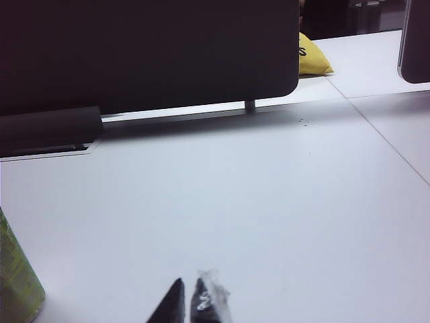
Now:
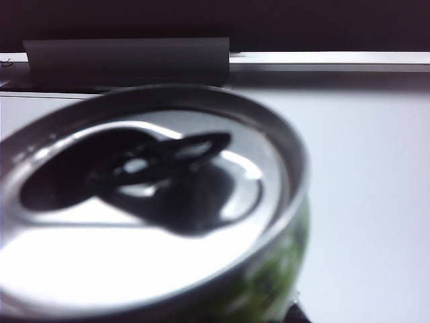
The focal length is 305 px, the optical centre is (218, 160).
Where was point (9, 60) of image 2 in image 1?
out of view
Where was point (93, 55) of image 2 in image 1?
out of view
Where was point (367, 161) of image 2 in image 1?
[158, 179]
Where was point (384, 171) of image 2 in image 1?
[164, 184]
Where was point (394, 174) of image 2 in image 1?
[168, 185]
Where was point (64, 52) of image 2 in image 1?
out of view
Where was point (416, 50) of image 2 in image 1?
[225, 102]
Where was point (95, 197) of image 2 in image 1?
out of view
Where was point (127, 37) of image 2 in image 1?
[25, 111]
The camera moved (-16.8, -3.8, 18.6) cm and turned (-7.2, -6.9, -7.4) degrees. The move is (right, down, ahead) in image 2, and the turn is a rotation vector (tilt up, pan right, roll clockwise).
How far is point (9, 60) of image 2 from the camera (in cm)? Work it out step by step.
Same point in image 1: out of view, so can't triangulate
Estimated depth: about 60.6 cm
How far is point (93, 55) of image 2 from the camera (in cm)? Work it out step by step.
Same point in image 1: out of view, so can't triangulate
Estimated depth: about 50.4 cm
